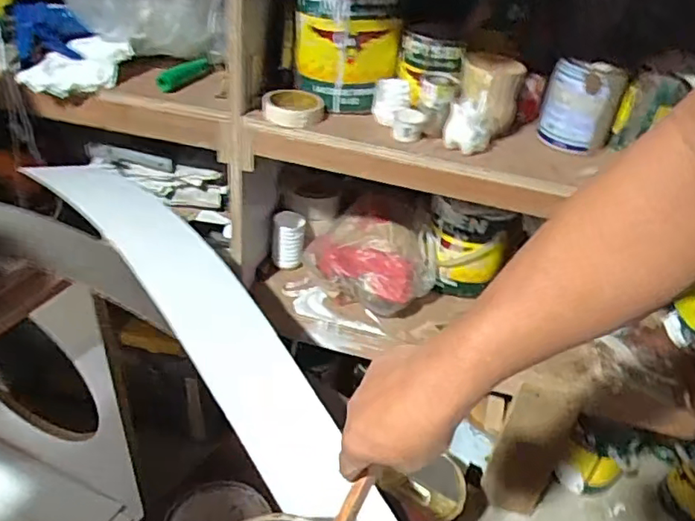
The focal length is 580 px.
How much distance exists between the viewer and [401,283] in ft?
3.377

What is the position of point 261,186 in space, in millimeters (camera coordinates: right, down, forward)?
(-157, -135, 1059)

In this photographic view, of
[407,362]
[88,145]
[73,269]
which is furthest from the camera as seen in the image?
[88,145]

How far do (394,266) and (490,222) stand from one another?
0.610 ft

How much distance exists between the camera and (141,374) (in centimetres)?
115.1

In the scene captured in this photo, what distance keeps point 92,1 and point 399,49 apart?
515 mm

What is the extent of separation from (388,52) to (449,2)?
5.60 inches

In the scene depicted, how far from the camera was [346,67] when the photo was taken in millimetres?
877

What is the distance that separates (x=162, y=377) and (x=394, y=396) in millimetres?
856

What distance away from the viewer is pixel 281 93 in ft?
2.906

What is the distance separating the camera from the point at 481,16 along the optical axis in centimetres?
94.6

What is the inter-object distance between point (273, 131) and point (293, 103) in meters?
0.069

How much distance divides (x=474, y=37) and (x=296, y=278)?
536mm

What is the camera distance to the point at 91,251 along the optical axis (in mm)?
786

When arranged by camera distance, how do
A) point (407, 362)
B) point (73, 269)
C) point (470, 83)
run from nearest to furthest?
point (407, 362), point (73, 269), point (470, 83)

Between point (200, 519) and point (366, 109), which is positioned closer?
point (200, 519)

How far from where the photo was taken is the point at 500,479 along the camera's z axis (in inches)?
46.12

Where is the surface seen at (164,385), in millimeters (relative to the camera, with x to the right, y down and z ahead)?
(-363, 249, 1166)

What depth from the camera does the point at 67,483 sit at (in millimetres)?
1172

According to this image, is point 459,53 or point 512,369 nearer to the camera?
point 512,369

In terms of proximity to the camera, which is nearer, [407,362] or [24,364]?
[407,362]

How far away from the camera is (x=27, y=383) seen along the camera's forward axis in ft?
3.702

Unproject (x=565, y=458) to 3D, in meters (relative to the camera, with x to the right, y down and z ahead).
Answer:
(0.463, 0.422, 1.214)
